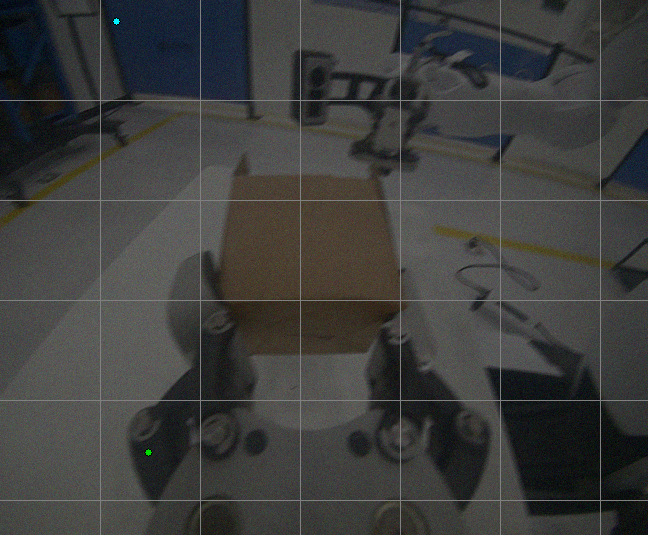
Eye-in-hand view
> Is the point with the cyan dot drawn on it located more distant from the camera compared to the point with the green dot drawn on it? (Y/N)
Y
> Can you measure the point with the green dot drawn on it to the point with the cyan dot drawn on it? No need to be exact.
About 391 cm
